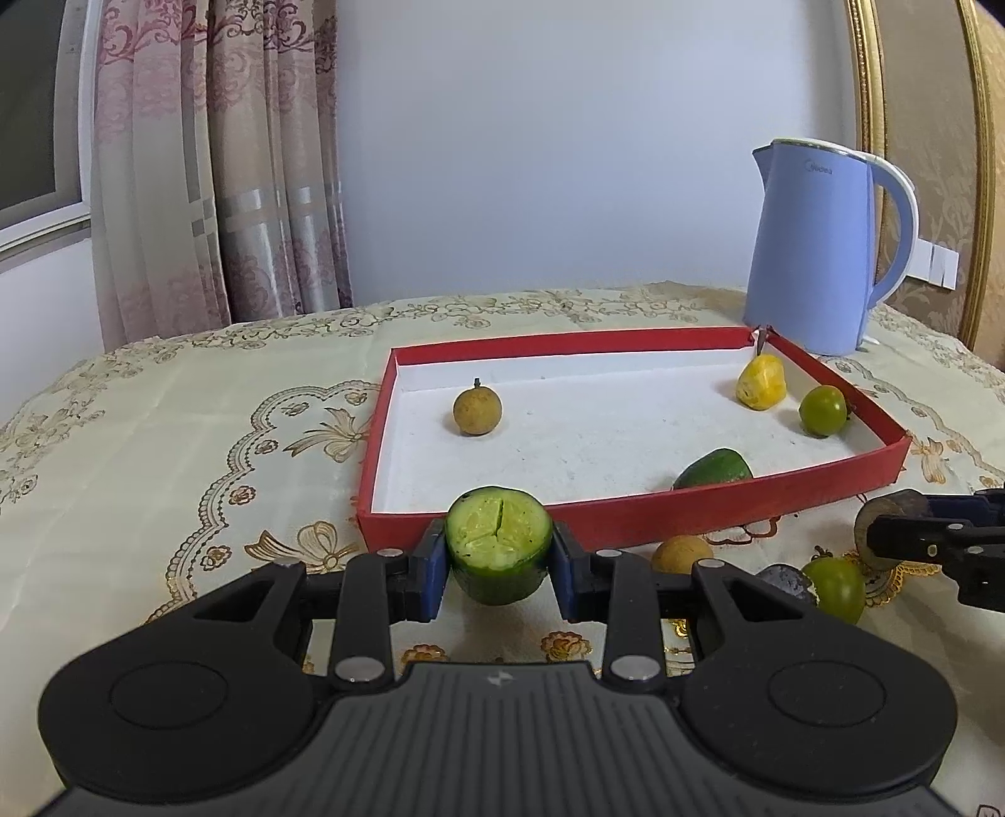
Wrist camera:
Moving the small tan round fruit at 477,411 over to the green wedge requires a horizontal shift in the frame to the right.
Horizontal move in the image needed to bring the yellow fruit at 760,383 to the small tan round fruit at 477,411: left.
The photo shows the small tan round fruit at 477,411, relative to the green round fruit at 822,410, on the left.
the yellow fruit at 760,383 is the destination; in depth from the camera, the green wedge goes farther
